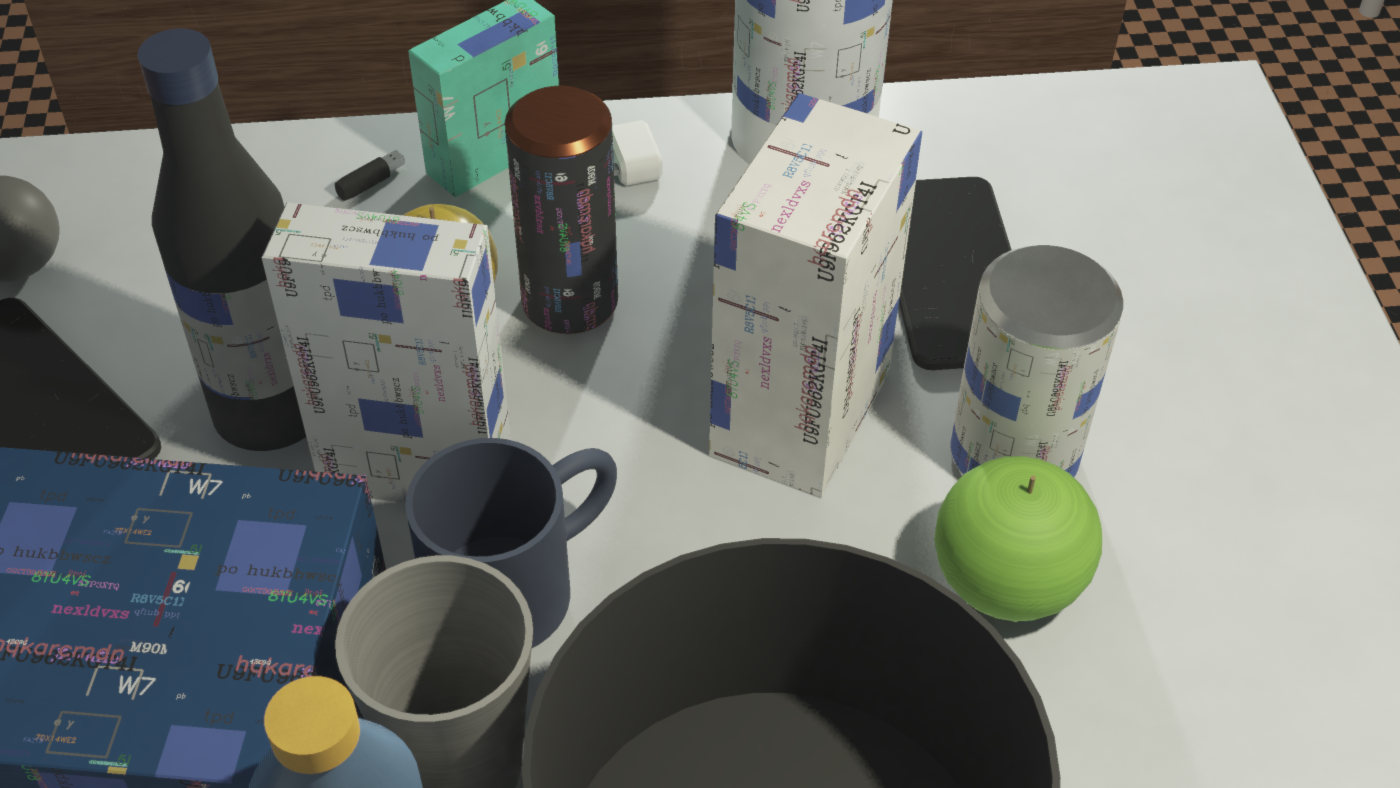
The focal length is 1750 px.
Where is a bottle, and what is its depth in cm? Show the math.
Position in the image: (218, 246)
Edges: (158, 245), (271, 235)
Size in the image = sqrt((271 - 158)**2 + (245 - 235)**2) = 113 px
Real size ~ 5.0 cm
Distance from the camera = focal length * real size / size in the image = 1750 * 5.0 / 113 = 77.4 cm
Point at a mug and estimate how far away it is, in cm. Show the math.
Position in the image: (507, 513)
Edges: (409, 487), (566, 548)
Size in the image = sqrt((566 - 409)**2 + (548 - 487)**2) = 168 px
Real size ~ 7.6 cm
Distance from the camera = focal length * real size / size in the image = 1750 * 7.6 / 168 = 79.2 cm
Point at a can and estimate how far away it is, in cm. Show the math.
Position in the image: (563, 207)
Edges: (513, 213), (614, 205)
Size in the image = sqrt((614 - 513)**2 + (213 - 205)**2) = 101 px
Real size ~ 5.1 cm
Distance from the camera = focal length * real size / size in the image = 1750 * 5.1 / 101 = 88.4 cm
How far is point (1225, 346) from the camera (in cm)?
94.6
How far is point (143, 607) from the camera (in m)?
0.716
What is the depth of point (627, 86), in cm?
138.5
